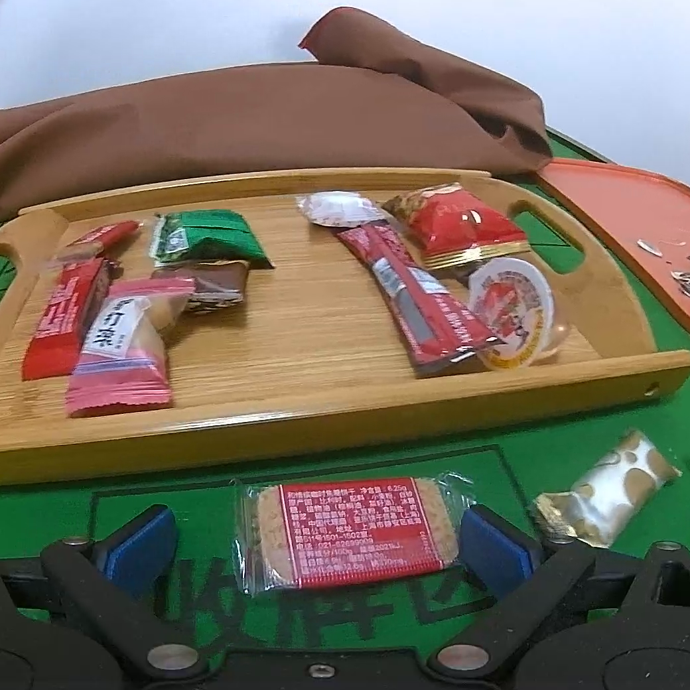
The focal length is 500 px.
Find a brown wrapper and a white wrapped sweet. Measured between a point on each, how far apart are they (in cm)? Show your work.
Brown wrapper: pixel (217, 286), depth ≈ 22.0 cm
White wrapped sweet: pixel (340, 207), depth ≈ 28.7 cm
Gap across the image ≈ 8.7 cm
Depth gap = 28.7 - 22.0 = 6.7 cm
Total distance = sqrt(gap across the image^2 + depth gap^2) = sqrt(8.7^2 + 6.7^2) = 11.0 cm
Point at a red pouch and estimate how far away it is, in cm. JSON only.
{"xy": [460, 224], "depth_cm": 25.4}
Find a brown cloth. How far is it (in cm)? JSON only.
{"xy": [225, 121], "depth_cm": 39.1}
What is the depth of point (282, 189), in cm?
35.0
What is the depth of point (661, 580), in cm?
7.6
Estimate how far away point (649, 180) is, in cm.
48.6
